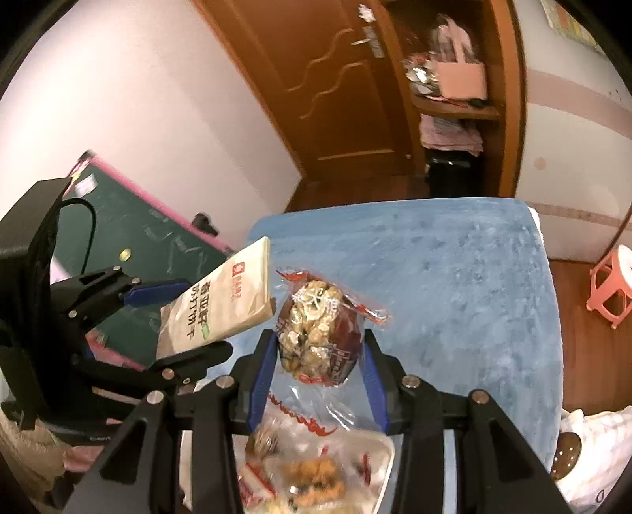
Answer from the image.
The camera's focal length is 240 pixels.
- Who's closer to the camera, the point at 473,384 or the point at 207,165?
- The point at 473,384
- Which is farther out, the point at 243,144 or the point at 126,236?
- The point at 243,144
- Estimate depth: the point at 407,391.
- 72 mm
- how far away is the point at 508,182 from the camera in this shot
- 597 mm
